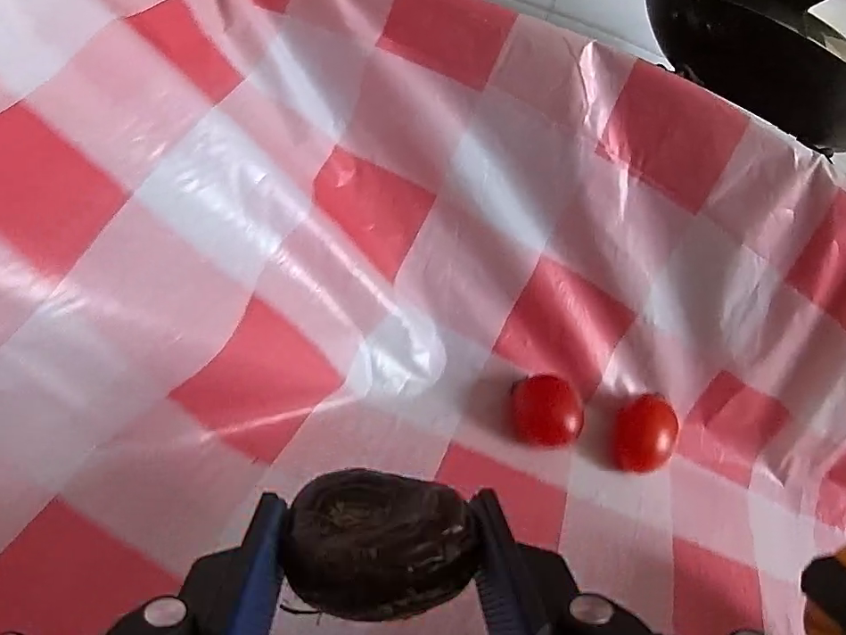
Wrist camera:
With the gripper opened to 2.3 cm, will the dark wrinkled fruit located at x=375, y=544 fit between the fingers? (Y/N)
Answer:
N
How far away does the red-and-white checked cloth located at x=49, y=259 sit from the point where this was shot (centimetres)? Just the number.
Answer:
13.5
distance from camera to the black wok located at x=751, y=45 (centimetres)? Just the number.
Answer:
31.3
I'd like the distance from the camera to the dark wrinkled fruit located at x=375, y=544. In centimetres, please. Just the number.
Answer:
10.4
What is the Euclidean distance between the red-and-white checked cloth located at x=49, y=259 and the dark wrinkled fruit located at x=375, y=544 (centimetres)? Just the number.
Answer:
11.9
